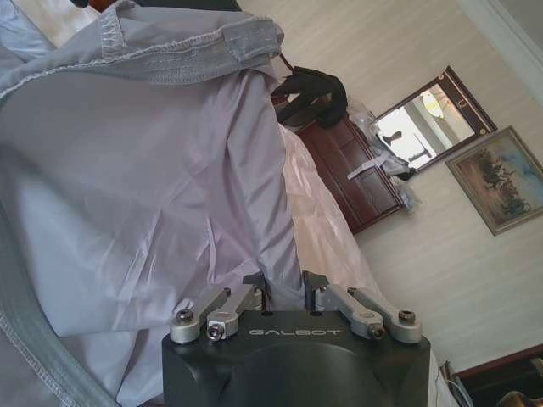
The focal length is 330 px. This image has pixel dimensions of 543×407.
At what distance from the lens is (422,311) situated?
10.728ft

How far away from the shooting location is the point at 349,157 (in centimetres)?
311.9

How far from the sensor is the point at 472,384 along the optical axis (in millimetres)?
2976

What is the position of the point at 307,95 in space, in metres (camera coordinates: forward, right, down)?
(2.926, 0.358, -0.977)

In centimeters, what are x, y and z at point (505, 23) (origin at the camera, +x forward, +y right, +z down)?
(305.4, 221.3, -169.8)

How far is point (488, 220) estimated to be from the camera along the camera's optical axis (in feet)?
10.06

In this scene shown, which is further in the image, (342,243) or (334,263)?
(342,243)

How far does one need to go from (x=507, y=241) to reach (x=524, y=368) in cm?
108.9

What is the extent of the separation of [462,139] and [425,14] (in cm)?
134.9

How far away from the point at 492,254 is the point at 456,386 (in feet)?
5.48

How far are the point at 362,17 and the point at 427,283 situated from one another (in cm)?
290.0

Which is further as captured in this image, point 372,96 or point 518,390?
point 372,96

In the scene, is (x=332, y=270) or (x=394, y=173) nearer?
(x=332, y=270)

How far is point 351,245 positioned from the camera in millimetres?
1514

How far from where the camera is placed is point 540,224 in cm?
291.1

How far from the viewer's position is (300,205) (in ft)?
3.79

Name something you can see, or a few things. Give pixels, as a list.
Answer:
- clothes [145, 178]

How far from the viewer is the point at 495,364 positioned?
2.97 meters
